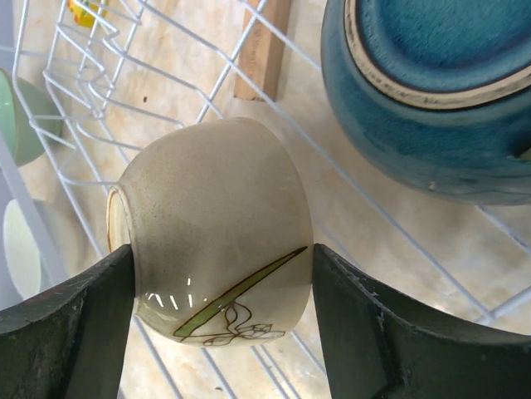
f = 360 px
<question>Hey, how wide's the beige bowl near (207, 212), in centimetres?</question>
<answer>Just about 6.9 centimetres.</answer>
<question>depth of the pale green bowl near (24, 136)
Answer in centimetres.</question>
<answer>Estimated at 39.9 centimetres.</answer>
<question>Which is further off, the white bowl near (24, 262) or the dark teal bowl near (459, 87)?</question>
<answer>The more distant is the white bowl.</answer>
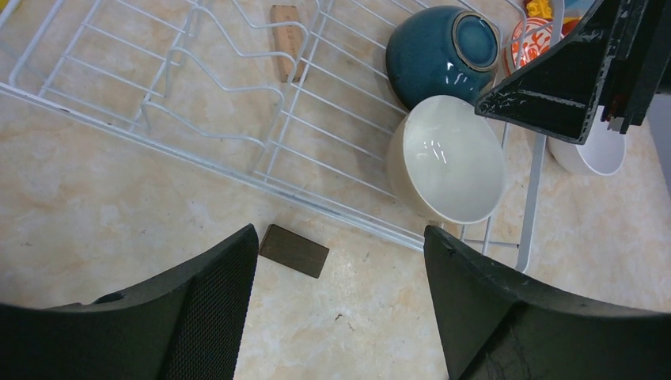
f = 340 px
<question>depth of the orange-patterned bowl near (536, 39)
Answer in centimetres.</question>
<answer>Estimated at 44.3 centimetres.</answer>
